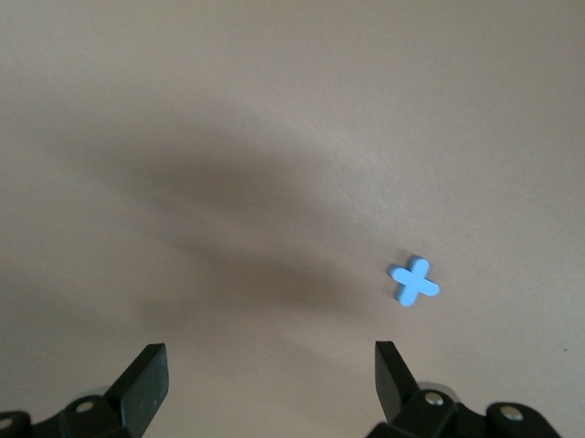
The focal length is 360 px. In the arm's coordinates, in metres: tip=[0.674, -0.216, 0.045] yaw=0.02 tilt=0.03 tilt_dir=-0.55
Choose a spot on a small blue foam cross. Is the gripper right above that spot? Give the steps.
Small blue foam cross: at (411, 277)
Going straight down, the gripper lands at: (273, 308)
Offset right in the image ≈ 0.081 m
Offset up in the image ≈ 0.018 m
Image right, in the arm's axes = (cos(yaw), sin(yaw)) = (cos(0.02), sin(0.02)) = (1.000, 0.020)
Image up, in the arm's axes = (-sin(yaw), cos(yaw)) = (-0.020, 1.000)
Move = offset right × image right + offset up × image up = 0.081 × (1.000, 0.020) + 0.018 × (-0.020, 1.000) = (0.081, 0.020) m
Target = tip + move = (0.674, -0.216) + (0.081, 0.020) = (0.755, -0.196) m
Distance to move = √(0.081² + 0.020²) = 0.083 m
Lined up (within 0.02 m)? 0.083 ≥ 0.02, so no
